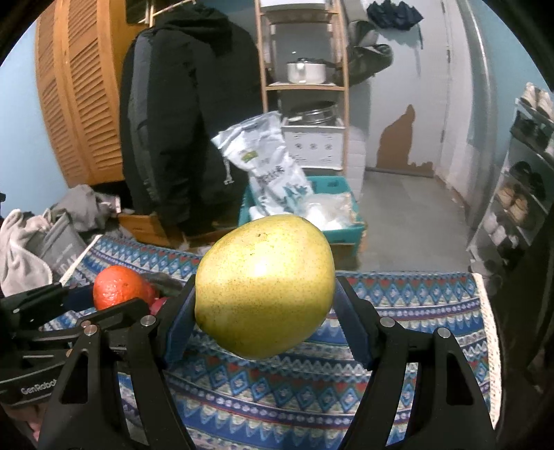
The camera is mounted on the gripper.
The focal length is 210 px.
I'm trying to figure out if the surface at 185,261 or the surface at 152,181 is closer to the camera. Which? The surface at 185,261
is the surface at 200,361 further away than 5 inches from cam Yes
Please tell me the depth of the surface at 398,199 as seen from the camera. 47.7 inches
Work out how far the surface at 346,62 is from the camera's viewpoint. 20.8 inches
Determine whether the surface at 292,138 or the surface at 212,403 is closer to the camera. The surface at 212,403
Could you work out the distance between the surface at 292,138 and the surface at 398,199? 36.8 inches
